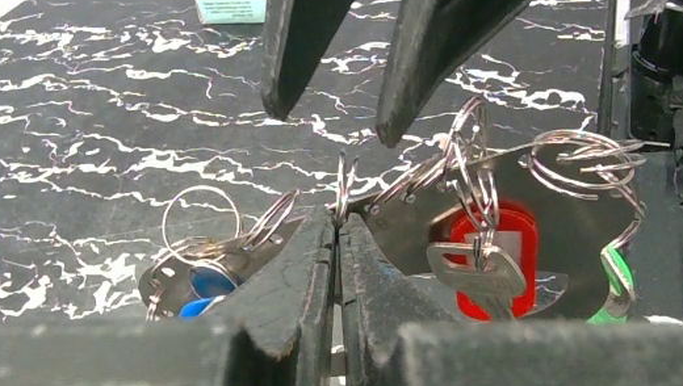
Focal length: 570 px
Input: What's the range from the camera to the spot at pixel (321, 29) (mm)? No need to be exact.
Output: 174
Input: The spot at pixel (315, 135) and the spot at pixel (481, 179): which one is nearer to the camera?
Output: spot at pixel (481, 179)
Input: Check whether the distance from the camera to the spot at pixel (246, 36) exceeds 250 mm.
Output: yes
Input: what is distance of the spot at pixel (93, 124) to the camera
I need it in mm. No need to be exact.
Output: 494
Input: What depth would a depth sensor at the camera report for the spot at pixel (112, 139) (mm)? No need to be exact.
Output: 472
